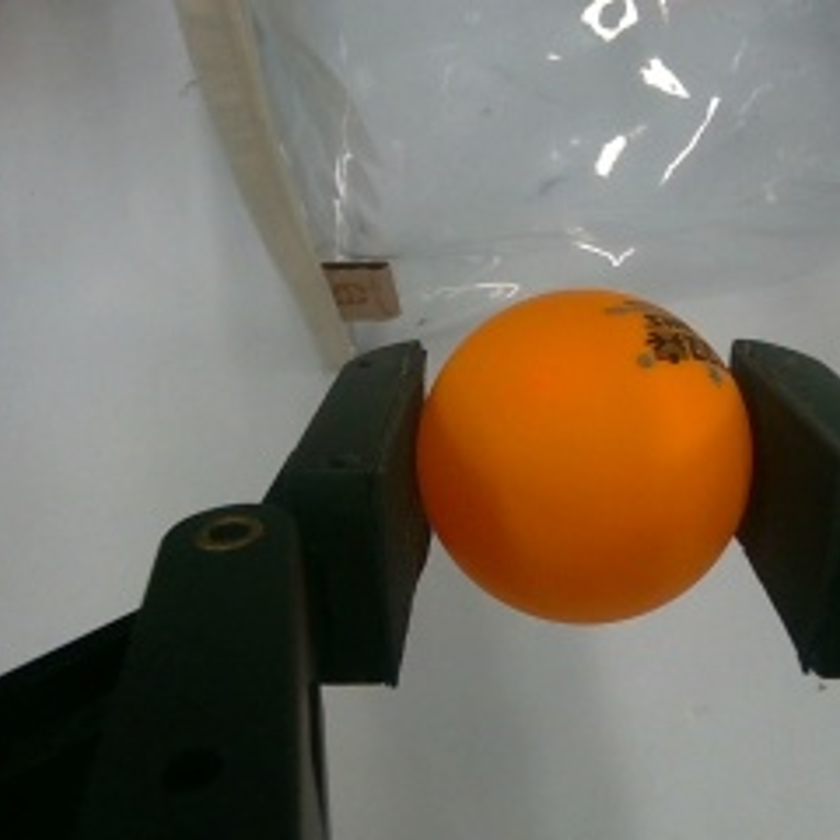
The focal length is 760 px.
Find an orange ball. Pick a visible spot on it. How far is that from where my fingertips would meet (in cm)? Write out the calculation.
Where the fingertips would meet: at (583, 464), depth: about 11.2 cm
Orange ball: at (586, 456), depth: about 8.4 cm
Ahead = object depth - fingertip depth = 8.4 - 11.2 = -2.8 cm
Right of the fingertips: about -0.2 cm
Down from the fingertips: about -0.2 cm
Total distance = sqrt(ahead^2 + right^2 + down^2) = sqrt((-2.8)^2 + (-0.2)^2 + (-0.2)^2) = 2.8 cm
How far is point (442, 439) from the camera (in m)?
0.09
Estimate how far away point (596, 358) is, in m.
0.09
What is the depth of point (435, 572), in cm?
23.8
